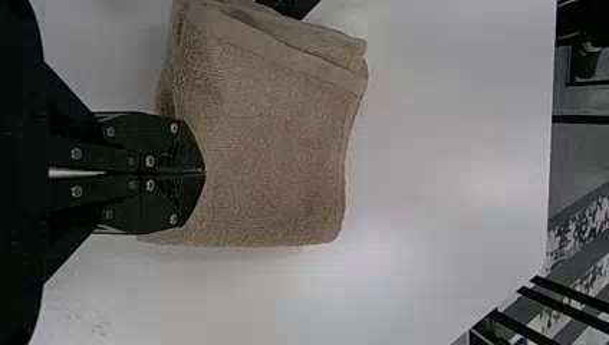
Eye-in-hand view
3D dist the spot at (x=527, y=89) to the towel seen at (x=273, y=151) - 46.8 centimetres.
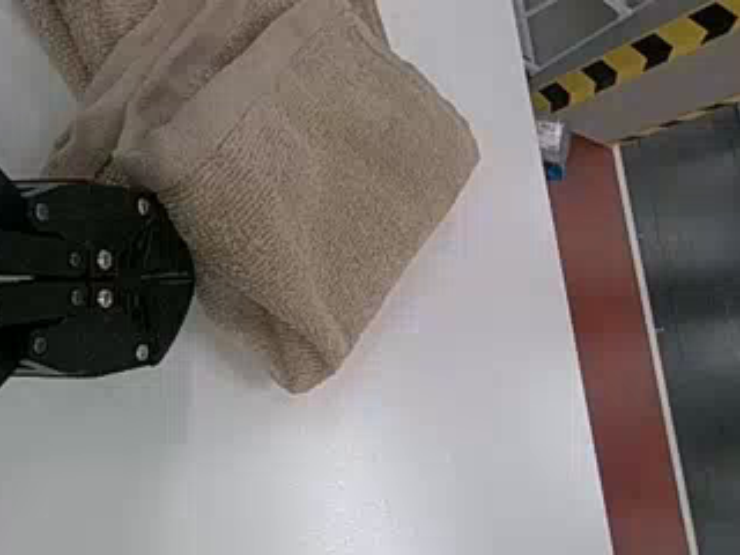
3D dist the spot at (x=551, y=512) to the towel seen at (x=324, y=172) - 28.8 centimetres.
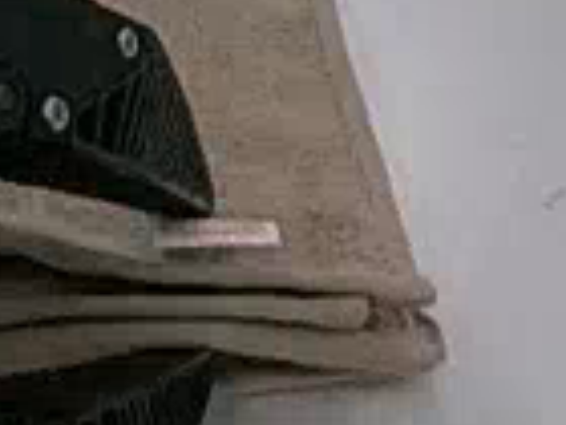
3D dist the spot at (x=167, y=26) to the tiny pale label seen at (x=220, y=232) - 12.2 centimetres.
